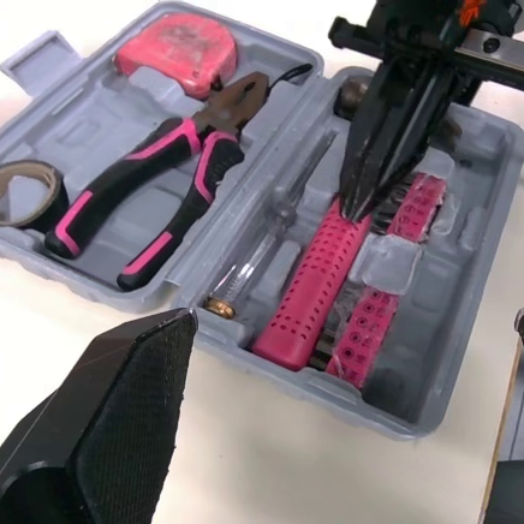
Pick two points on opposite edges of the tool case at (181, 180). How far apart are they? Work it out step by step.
Physical size ≈ 24.7 cm
Endpoints: (12, 119), (482, 291)
Apparent size = sqrt((482 - 12)^2 + (291 - 119)^2) = 500 px
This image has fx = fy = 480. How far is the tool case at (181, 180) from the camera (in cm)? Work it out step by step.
Depth = focal length * physical size / apparent size = 480 * 24.7 / 500 = 23.7 cm
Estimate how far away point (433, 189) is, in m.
0.25
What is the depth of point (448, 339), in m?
0.20
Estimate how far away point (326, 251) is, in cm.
21.9
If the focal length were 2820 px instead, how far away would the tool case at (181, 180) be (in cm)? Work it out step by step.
Depth = focal length * physical size / apparent size = 2820 * 24.7 / 500 = 139.3 cm
